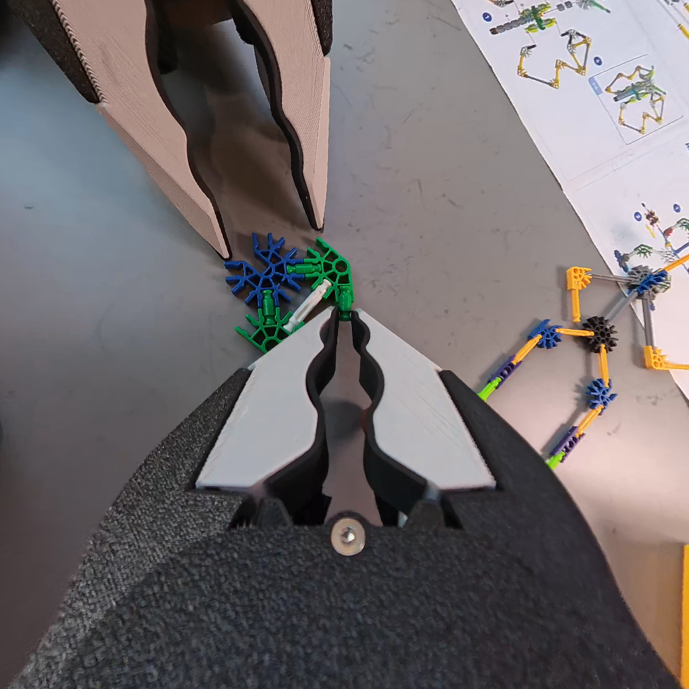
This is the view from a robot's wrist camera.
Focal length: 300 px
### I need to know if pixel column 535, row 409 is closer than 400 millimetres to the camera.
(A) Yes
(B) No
A

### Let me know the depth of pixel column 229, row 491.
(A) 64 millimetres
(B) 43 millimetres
A

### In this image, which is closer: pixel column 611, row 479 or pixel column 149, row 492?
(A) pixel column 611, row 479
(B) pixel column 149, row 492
B

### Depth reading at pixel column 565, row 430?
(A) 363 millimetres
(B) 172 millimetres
B

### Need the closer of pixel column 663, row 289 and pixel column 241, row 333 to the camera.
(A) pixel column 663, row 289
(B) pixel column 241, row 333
B

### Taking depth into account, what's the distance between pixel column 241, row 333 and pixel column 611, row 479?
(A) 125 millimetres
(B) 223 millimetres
B

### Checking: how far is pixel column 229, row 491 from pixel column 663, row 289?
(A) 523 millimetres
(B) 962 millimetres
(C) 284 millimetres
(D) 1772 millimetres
C

